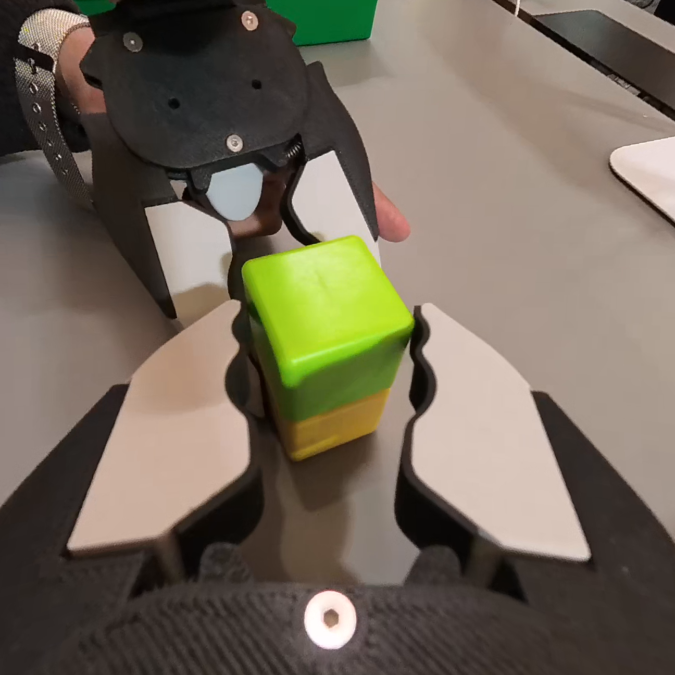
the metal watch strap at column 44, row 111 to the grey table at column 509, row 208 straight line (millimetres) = 272
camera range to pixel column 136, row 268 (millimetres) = 147
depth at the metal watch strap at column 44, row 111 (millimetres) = 196
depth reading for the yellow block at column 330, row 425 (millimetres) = 154
